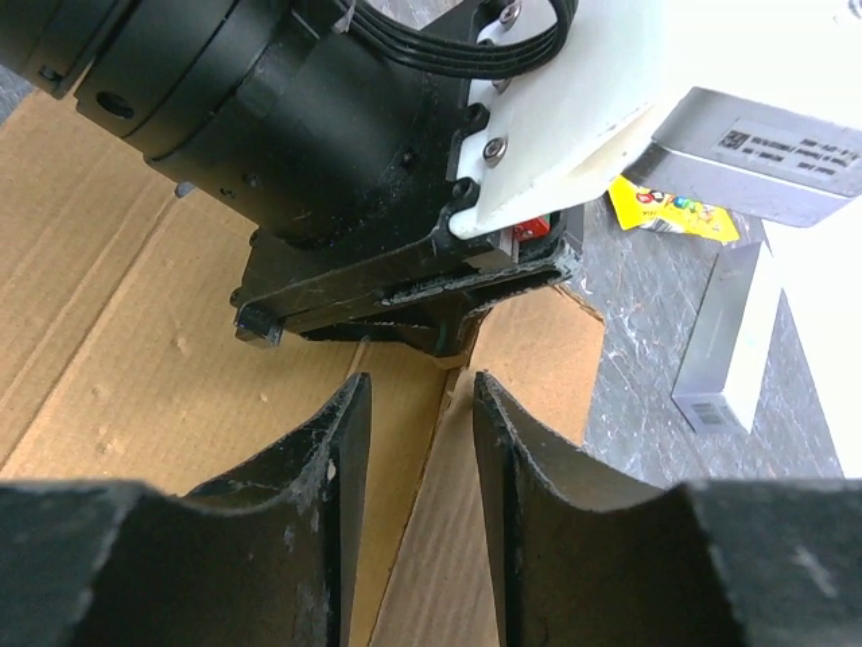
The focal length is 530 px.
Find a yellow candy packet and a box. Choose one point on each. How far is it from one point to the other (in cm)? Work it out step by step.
Yellow candy packet: at (641, 208), depth: about 34.7 cm
Box: at (717, 390), depth: about 35.4 cm
Difference in the image plane: about 13.3 cm
Depth difference = 35.4 - 34.7 = 0.7 cm
Total distance = sqrt(difference in the image plane^2 + depth difference^2) = sqrt(13.3^2 + 0.7^2) = 13.3 cm
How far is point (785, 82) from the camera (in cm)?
7.6
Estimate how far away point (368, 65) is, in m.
0.106
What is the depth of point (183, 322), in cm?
18.6
